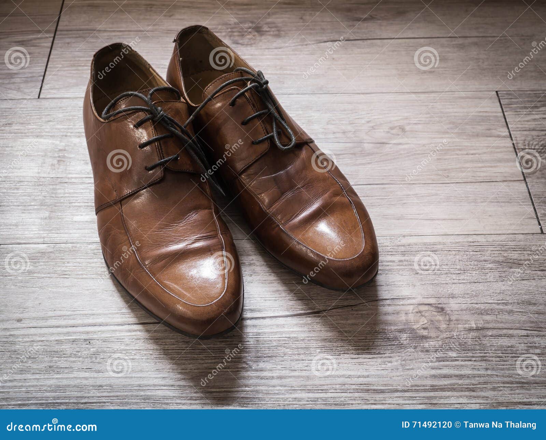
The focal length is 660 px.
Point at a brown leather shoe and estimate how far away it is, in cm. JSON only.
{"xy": [158, 198], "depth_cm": 53.3}
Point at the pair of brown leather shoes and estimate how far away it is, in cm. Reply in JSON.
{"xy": [201, 161], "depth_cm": 57.0}
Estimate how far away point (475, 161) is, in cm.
64.5
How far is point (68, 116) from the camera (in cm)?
66.5
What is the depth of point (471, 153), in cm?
65.1
